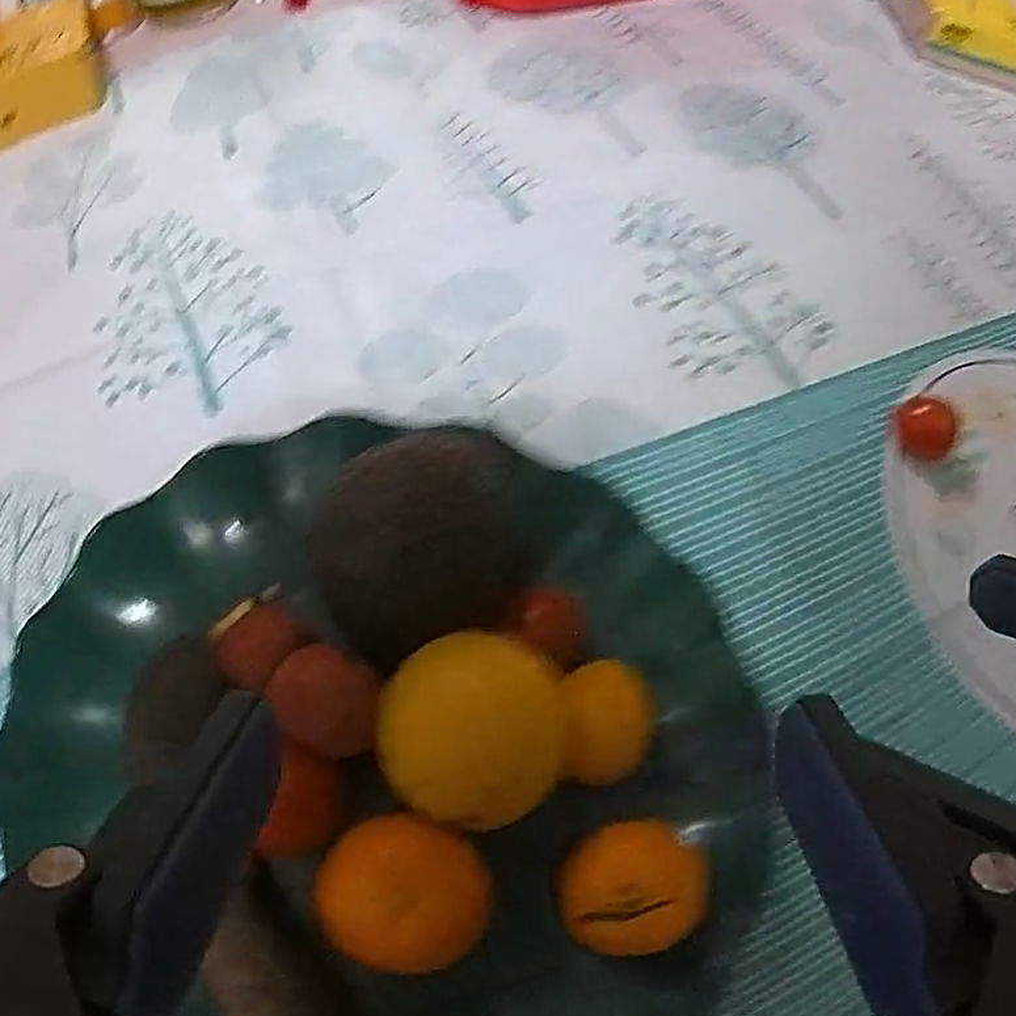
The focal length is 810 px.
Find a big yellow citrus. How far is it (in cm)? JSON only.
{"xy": [472, 725], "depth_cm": 19.6}
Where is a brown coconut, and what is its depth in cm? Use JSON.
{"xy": [413, 542], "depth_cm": 22.0}
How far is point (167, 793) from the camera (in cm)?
8.9
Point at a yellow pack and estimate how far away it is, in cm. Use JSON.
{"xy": [983, 17], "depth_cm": 45.7}
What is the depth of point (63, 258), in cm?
33.7
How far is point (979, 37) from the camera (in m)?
0.465
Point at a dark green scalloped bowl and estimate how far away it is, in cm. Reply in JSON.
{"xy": [105, 607], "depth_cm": 23.8}
